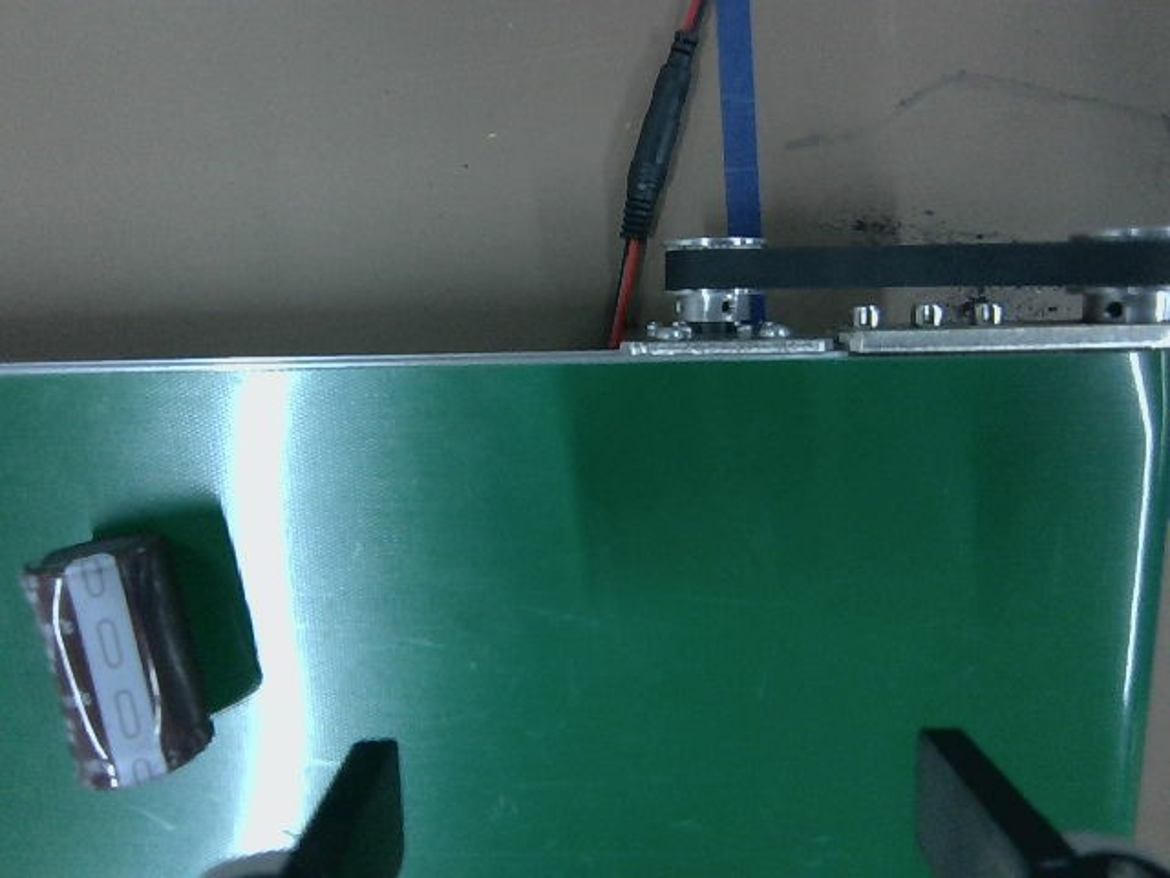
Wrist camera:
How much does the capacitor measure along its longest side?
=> Approximately 60 millimeters
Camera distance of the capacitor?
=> Approximately 200 millimeters
